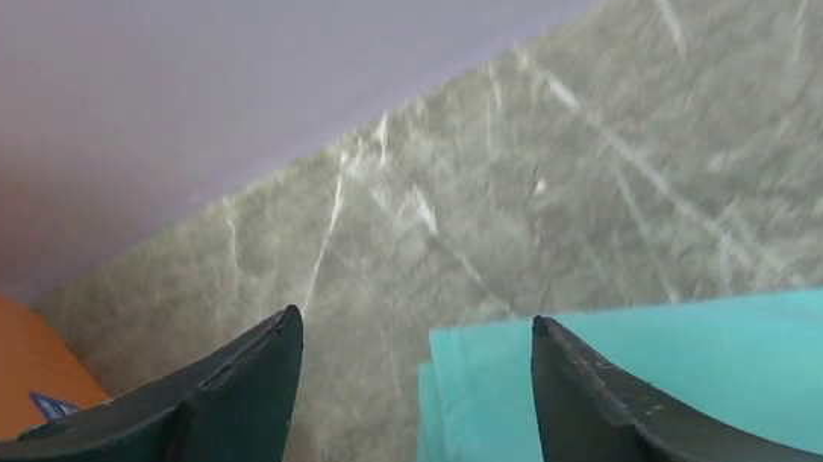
distance from fingertips to the teal cloth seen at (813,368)? Round it.
Answer:
7 inches.
